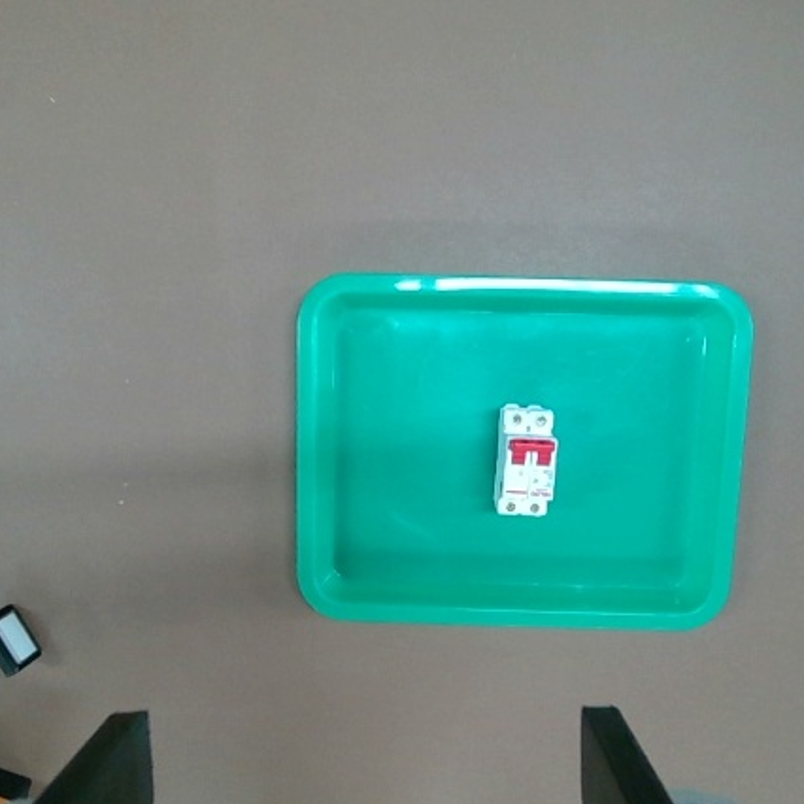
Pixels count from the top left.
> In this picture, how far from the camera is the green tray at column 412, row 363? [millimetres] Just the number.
565
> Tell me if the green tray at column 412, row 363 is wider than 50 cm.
Nope
